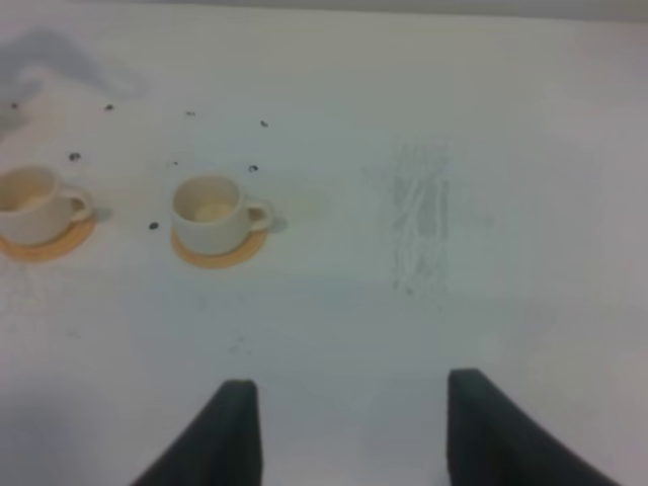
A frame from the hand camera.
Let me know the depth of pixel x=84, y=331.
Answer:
That's 42 centimetres.
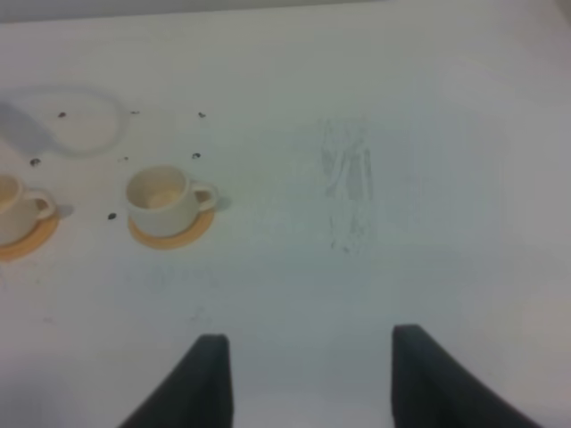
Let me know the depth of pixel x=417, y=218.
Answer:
That's 44 centimetres.
